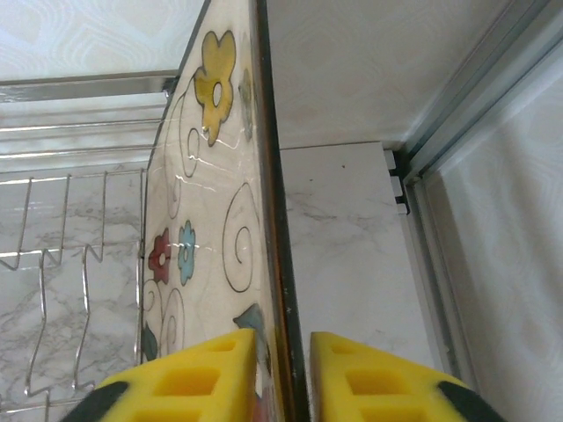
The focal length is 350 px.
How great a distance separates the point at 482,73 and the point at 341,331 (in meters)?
0.221

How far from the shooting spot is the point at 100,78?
0.710 ft

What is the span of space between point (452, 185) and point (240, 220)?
0.895 feet

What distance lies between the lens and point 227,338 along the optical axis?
84mm

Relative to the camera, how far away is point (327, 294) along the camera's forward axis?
0.960ft

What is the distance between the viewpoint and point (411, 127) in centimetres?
32.9

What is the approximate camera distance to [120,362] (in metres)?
0.266

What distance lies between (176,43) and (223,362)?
0.614 feet

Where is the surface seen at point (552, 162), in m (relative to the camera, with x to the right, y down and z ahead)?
(0.178, -0.034, 0.225)

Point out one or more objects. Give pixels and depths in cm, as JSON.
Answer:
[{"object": "plate", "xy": [207, 202], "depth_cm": 16.2}]

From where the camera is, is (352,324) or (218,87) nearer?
(218,87)

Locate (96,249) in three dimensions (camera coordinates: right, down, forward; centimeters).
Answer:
(-15.7, 3.0, 29.2)

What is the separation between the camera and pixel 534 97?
0.762ft

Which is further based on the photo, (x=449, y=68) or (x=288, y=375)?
(x=449, y=68)

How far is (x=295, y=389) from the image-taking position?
6.7 cm

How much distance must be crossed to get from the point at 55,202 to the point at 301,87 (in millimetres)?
232

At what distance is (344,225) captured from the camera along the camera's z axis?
0.313 metres
